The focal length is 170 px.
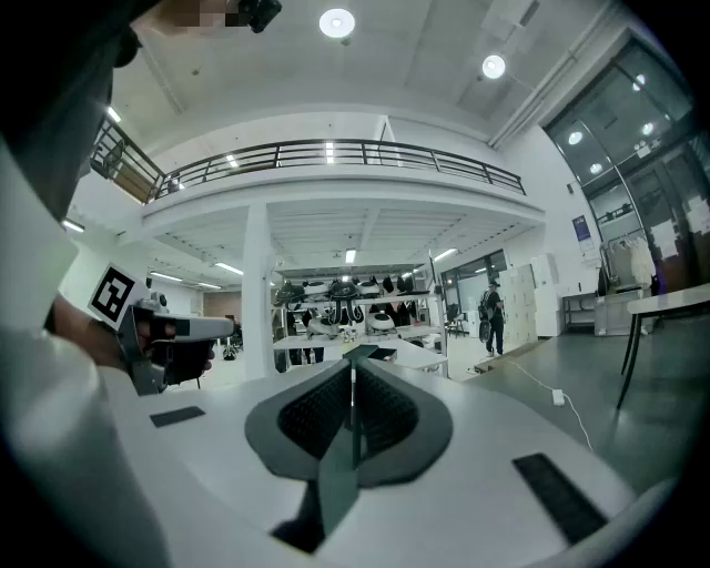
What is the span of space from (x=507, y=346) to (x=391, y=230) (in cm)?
368.7

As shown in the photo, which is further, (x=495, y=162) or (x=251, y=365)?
(x=495, y=162)

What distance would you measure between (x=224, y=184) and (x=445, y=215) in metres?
3.514

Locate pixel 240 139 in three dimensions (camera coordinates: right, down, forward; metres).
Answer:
(-2.900, -3.494, 2.964)

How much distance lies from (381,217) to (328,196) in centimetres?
127.1

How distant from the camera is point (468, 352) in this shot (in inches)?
135.16

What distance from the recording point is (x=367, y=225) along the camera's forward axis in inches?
111.40

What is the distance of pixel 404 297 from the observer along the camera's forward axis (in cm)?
183.0

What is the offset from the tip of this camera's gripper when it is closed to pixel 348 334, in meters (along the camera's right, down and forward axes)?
(-0.050, 0.350, 1.094)

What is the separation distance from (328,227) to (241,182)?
1.687 m

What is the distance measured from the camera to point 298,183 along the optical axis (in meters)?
1.846

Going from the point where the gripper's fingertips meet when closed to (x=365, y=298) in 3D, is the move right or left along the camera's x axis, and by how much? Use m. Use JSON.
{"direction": "right", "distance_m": 0.104}

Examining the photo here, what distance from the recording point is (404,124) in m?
2.745

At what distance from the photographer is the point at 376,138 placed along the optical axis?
3654 millimetres

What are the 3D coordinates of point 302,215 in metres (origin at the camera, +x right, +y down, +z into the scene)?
(-0.880, -1.031, 2.569)

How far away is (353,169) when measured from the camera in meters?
1.840

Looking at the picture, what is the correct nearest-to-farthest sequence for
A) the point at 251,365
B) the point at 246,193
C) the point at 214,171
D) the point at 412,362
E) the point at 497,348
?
the point at 412,362
the point at 251,365
the point at 246,193
the point at 214,171
the point at 497,348

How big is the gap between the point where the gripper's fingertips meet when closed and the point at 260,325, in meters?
1.749

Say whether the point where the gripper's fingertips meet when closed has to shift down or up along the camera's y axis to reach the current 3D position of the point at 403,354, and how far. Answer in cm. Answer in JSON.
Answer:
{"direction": "down", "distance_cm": 44.3}

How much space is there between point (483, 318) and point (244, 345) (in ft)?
12.890

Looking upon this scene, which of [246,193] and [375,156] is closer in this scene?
[246,193]

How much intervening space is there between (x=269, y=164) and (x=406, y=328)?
3104 millimetres

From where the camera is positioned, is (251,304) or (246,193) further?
(246,193)

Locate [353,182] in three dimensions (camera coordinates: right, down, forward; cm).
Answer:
(-4.2, -119.8, 192.0)

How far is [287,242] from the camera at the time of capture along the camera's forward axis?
349.1 centimetres

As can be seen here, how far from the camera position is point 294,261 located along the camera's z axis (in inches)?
174.25

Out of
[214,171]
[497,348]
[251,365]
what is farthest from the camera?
[497,348]
